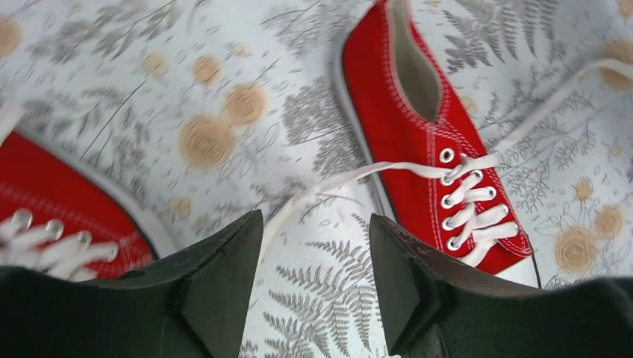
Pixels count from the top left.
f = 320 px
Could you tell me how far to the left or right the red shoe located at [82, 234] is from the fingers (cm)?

left by 14.2 centimeters

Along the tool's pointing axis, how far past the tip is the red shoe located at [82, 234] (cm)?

~1.8 centimeters

